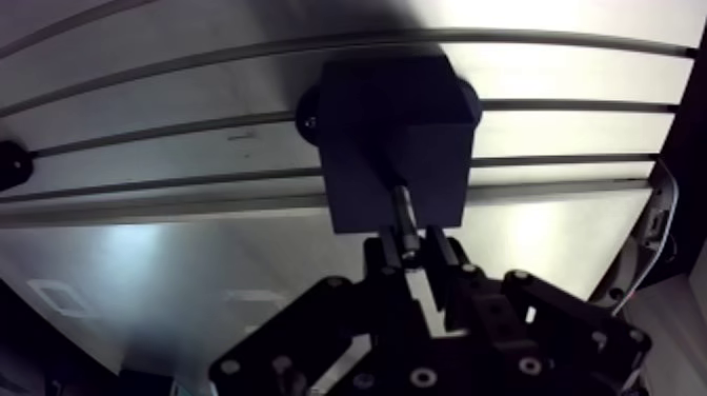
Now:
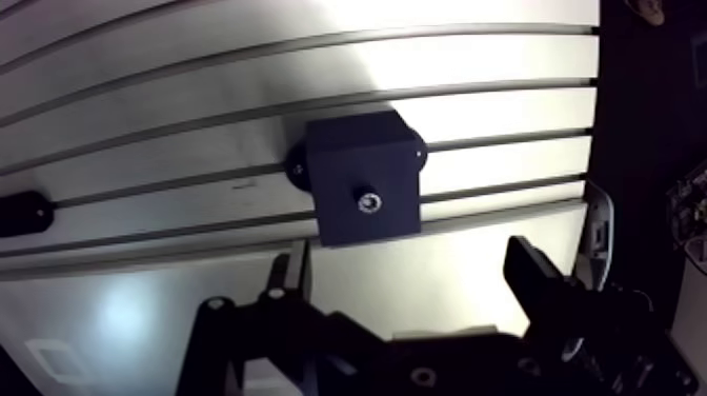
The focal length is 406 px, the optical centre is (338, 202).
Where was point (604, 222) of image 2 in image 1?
[664, 211]
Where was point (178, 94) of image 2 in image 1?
[153, 28]
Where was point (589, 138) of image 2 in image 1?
[672, 116]
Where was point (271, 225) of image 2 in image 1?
[278, 180]
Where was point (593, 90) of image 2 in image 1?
[690, 62]
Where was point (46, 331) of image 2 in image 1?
[45, 273]
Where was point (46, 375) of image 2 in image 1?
[51, 309]
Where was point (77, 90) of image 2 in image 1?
[35, 30]
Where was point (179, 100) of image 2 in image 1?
[155, 36]
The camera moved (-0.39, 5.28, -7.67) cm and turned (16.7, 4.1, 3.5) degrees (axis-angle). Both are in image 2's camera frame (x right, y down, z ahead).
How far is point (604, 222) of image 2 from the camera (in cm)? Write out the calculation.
Match in image 1: (664, 211)
Lens distortion: too large to triangulate
Depth by eye ≈ 37.3 cm
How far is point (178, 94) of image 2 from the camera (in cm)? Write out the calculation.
Match in image 1: (153, 28)
Lens distortion: too large to triangulate
Depth by eye ≈ 30.0 cm
